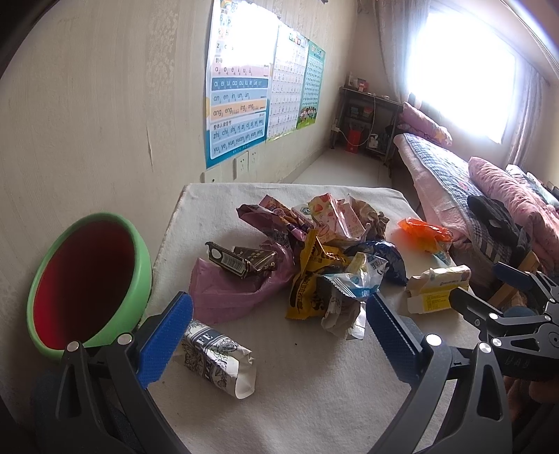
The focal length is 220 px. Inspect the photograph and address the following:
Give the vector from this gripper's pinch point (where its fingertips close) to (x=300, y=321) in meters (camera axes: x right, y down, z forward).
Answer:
(0.024, 0.065, 0.105)

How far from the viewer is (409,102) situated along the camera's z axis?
70.80 inches

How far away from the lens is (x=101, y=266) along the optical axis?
306 millimetres

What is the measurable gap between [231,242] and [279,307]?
0.13 metres

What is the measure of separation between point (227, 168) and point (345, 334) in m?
0.69

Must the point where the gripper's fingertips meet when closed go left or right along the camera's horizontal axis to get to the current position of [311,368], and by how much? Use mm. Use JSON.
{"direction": "right", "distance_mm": 32}

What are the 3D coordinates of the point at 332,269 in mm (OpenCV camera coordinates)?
(59, 39, 239)

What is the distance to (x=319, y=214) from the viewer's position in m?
0.29

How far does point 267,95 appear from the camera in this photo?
2.506ft

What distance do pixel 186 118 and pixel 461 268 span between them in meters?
0.68

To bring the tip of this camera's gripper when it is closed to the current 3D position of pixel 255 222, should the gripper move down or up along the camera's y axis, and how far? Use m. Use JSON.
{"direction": "up", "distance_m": 0.054}

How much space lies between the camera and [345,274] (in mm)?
208

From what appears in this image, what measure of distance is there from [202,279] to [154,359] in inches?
5.99

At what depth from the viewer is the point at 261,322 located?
9.03 inches

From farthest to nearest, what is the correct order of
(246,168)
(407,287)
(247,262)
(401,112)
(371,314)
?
1. (401,112)
2. (246,168)
3. (407,287)
4. (247,262)
5. (371,314)

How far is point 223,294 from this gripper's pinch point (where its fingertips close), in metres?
0.10

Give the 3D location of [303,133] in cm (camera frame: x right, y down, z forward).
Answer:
(15.5, -69.2, 134.1)

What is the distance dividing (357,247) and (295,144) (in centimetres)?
119.9

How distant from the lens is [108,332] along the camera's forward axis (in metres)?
0.15

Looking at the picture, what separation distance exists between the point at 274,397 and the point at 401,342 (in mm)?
159

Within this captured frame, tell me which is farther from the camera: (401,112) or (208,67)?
(401,112)

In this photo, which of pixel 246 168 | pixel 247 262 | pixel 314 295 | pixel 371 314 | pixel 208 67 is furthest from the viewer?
pixel 246 168

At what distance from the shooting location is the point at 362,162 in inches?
80.96

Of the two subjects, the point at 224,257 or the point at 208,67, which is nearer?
the point at 224,257

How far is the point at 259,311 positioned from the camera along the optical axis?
239 millimetres

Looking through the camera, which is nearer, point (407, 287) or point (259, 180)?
point (407, 287)

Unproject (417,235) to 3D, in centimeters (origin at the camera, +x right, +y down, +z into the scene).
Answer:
(25.7, 0.0, 34.4)
